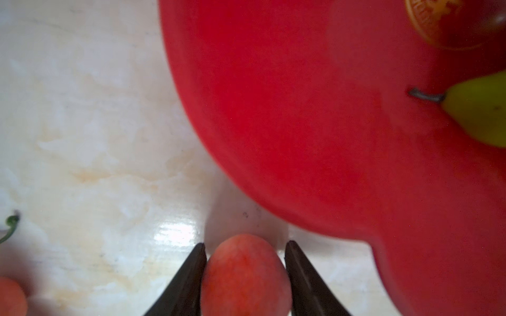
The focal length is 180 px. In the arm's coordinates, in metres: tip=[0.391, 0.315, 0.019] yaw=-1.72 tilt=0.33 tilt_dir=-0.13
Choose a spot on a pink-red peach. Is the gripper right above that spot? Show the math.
Pink-red peach: at (245, 276)
Going straight down, the gripper lands at: (244, 251)
Error right in the image ≈ 0.001 m
Error up in the image ≈ 0.005 m (measured parallel to the ground, though from here the point appears below the landing spot)
Image right, in the arm's axes = (cos(yaw), sin(yaw)) = (cos(-1.72), sin(-1.72)) = (-0.149, -0.989)
Image up, in the arm's axes = (-sin(yaw), cos(yaw)) = (0.989, -0.149)
Move = error right × image right + error up × image up = 0.001 × (-0.149, -0.989) + 0.005 × (0.989, -0.149) = (0.005, -0.002) m
Target = tip + move = (0.391, 0.315) + (0.005, -0.002) = (0.396, 0.313) m
Length of the move = √(0.005² + (-0.002)²) = 0.005 m
Lined up (within 0.02 m)? 0.005 < 0.02, so yes
